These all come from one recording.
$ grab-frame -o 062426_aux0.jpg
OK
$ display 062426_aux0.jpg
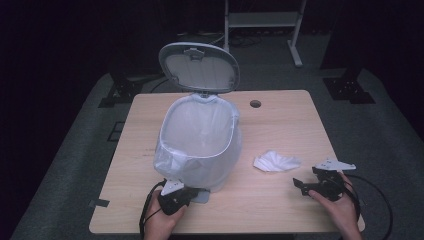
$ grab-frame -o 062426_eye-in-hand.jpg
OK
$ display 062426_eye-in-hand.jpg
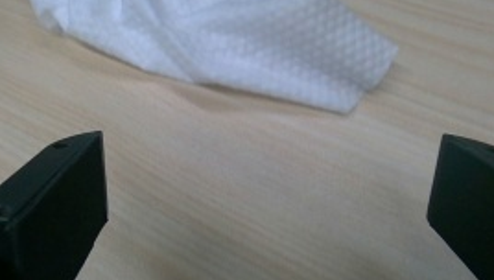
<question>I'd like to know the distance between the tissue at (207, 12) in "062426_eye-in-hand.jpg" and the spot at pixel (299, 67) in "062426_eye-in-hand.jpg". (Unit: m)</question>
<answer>0.040 m.</answer>
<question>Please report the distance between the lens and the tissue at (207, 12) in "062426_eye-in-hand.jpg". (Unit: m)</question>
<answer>0.148 m.</answer>
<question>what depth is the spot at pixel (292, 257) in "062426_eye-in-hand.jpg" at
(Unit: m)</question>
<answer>0.121 m.</answer>
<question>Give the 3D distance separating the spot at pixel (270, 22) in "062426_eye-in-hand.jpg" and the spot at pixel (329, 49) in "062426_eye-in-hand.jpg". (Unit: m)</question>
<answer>0.023 m.</answer>
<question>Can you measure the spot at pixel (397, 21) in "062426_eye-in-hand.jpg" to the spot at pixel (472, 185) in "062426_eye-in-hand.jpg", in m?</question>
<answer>0.105 m.</answer>
